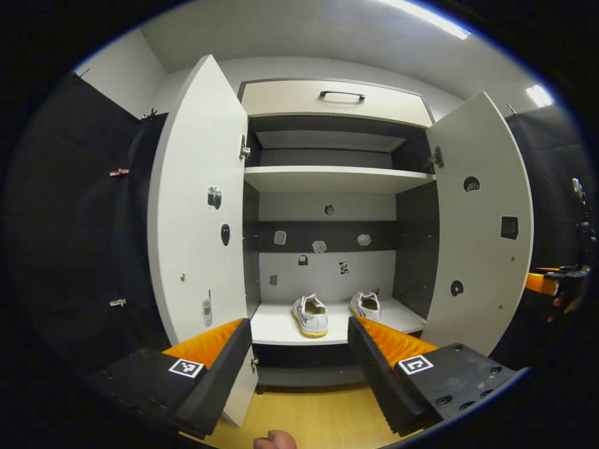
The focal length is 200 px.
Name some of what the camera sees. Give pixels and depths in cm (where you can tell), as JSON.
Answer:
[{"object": "drawer", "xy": [334, 100], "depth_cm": 40.8}, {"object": "yellow wooden floor", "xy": [309, 418]}, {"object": "shoe cabinet", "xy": [334, 181], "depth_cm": 52.7}]

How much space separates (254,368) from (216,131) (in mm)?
620

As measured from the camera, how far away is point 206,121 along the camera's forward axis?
0.221 metres

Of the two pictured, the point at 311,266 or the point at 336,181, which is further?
the point at 311,266

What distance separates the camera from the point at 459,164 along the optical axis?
31.7cm

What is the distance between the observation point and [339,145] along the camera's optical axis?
0.630 meters

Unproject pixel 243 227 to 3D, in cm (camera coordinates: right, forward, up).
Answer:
(-13.7, 47.6, -1.0)

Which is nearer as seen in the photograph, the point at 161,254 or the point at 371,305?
the point at 161,254

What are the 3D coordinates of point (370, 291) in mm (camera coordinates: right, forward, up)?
(266, 677, -285)

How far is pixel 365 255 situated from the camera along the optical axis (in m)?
0.679

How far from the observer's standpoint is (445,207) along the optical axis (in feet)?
1.258

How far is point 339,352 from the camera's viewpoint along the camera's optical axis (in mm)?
548

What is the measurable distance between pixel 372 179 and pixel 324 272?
0.389m

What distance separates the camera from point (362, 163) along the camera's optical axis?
2.213ft

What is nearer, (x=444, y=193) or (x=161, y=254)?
(x=161, y=254)

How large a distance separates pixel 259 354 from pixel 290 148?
799 mm

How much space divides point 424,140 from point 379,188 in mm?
232

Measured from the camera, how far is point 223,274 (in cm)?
30.0
